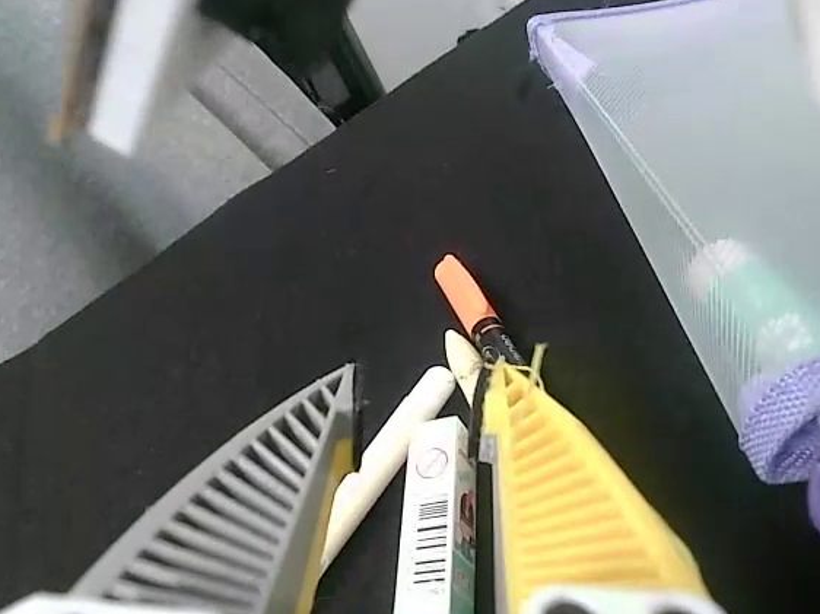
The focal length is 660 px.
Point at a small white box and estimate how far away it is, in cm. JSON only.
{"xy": [432, 607], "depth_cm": 16.8}
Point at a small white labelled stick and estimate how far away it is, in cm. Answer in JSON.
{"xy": [378, 468], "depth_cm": 20.7}
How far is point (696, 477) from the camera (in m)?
0.178
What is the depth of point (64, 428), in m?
0.345
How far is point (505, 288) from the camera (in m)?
0.260
